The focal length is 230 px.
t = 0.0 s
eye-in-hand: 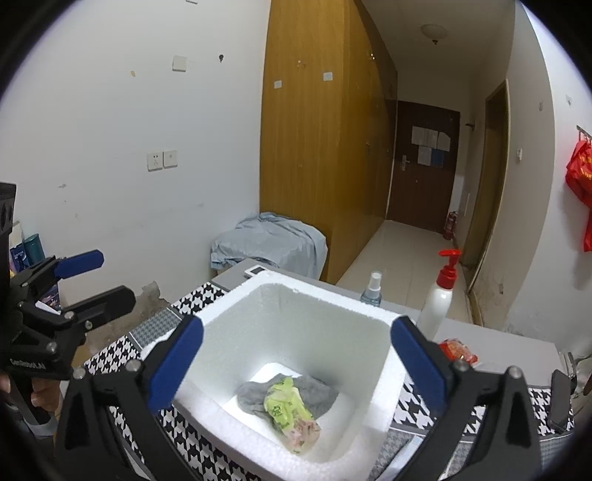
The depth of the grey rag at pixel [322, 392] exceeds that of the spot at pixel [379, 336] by 0.04 meters.
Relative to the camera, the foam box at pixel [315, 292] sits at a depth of 0.23 meters.
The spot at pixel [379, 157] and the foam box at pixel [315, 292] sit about 2.50 meters from each other.
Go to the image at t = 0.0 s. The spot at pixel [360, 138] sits 1.52 meters from the camera.
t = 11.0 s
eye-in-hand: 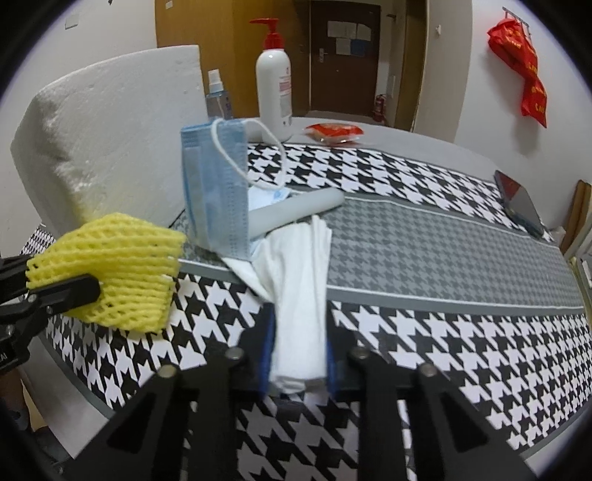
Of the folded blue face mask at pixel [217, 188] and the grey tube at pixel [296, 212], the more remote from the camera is the grey tube.
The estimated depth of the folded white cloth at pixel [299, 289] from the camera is 0.12 meters.
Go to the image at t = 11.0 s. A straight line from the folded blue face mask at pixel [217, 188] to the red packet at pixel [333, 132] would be 0.23 meters long.
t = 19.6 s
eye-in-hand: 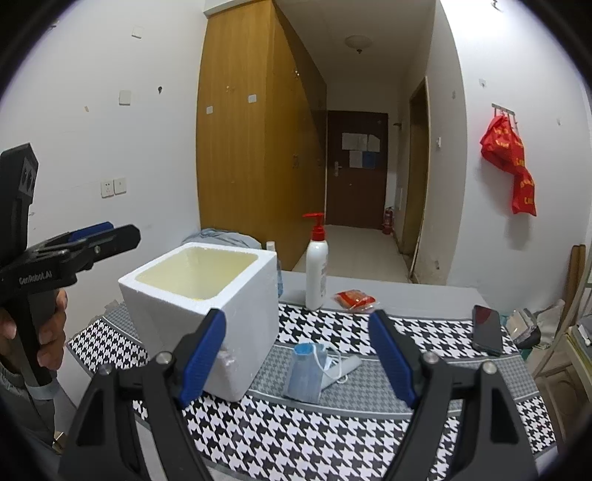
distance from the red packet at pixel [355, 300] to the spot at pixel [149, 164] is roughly 1.39 meters
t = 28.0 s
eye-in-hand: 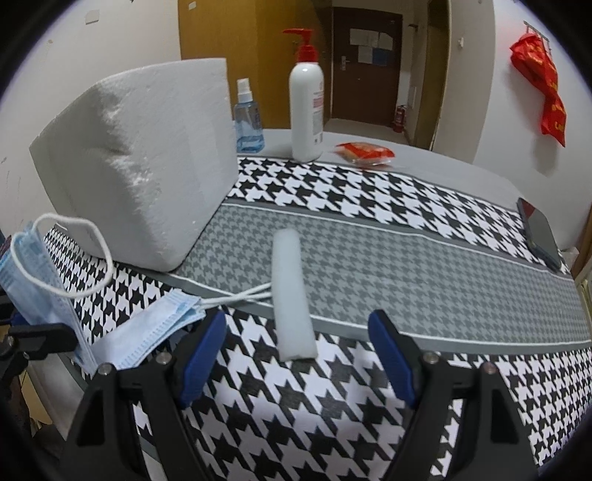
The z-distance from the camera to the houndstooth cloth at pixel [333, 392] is 0.11 meters.
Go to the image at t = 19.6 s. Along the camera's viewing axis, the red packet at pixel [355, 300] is 0.46 meters out.
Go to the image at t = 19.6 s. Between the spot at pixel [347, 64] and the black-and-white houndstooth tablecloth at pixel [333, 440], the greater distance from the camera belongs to the spot at pixel [347, 64].
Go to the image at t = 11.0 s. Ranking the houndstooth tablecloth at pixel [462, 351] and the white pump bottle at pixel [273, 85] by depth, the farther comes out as the white pump bottle.
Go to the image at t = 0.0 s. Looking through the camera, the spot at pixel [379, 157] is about 2.28 meters away.
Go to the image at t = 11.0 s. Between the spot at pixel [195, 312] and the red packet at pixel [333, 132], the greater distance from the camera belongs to the red packet at pixel [333, 132].
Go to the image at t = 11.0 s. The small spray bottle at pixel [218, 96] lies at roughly 0.29 meters from the camera.
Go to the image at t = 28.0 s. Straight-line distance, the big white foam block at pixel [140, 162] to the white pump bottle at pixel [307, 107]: 0.22 meters.
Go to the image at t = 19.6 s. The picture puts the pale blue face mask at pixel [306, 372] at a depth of 0.25 meters.
